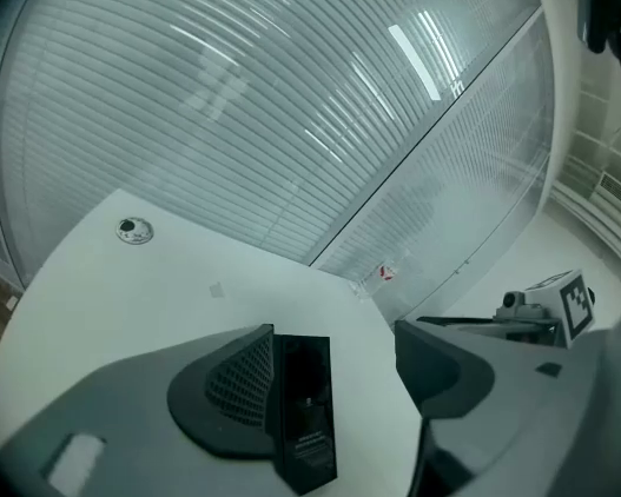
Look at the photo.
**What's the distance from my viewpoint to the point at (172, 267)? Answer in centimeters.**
27.1 cm

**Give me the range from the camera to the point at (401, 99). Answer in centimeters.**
32.3 cm

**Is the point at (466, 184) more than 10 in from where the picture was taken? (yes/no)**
Yes

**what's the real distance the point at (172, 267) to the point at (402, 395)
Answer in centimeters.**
60.4 cm

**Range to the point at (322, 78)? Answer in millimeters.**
274 mm

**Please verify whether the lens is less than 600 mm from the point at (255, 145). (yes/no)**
Yes

